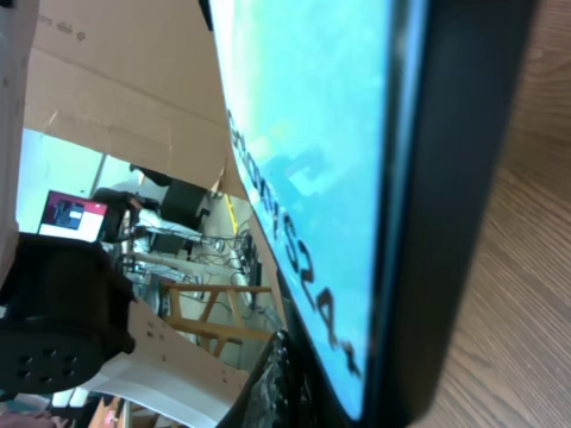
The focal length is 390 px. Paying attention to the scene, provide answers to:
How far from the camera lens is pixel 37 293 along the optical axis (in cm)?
26.4

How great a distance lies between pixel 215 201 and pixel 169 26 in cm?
315.5

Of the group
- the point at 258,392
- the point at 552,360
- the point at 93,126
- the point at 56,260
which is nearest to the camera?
the point at 258,392

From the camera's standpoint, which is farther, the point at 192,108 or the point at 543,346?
the point at 192,108

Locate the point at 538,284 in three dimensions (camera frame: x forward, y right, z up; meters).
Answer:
(0.336, 0.232, -0.065)

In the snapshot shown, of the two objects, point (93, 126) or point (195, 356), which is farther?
point (93, 126)

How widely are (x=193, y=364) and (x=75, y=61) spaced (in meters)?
0.592

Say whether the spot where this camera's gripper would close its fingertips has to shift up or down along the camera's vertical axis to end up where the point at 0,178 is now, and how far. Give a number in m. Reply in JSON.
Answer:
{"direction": "up", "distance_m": 0.052}

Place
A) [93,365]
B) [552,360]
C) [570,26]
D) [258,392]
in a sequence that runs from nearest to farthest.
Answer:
[258,392], [93,365], [552,360], [570,26]

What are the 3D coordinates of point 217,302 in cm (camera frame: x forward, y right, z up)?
(246.3, -42.2, -55.5)

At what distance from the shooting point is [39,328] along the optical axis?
245 millimetres

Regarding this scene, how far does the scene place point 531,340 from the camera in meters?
0.329

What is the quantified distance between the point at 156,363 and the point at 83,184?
12.123 feet

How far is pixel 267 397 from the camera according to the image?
0.063 metres

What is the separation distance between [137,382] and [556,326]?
35.2cm

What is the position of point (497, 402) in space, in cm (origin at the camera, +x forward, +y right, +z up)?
(34.0, 19.6, -17.4)

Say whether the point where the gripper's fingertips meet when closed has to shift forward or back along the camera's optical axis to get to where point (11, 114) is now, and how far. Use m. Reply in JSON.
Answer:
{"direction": "forward", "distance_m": 0.102}

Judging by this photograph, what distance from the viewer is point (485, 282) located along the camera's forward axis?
381mm

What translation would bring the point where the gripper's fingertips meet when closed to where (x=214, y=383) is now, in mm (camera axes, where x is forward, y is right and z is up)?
(271, -72, -124)

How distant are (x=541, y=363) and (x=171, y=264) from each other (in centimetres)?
283.3

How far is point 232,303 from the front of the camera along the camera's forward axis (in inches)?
95.65

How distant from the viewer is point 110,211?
9.306ft

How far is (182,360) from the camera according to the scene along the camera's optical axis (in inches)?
13.42

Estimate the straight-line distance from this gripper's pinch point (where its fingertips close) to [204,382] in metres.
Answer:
0.295

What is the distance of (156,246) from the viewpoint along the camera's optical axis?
357.6 centimetres

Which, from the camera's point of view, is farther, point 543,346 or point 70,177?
point 70,177

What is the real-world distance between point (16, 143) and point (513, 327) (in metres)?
0.405
